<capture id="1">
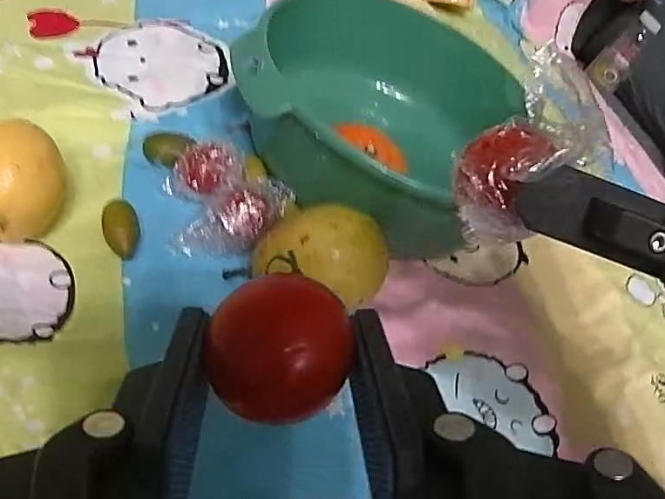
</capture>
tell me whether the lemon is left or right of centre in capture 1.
Left

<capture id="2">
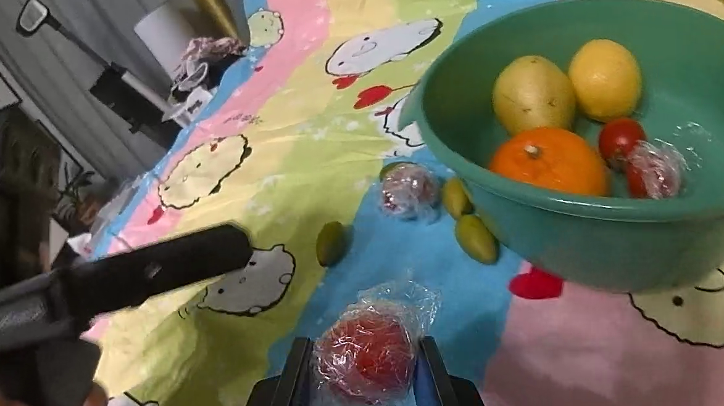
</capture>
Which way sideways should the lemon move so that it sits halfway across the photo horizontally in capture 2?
Left

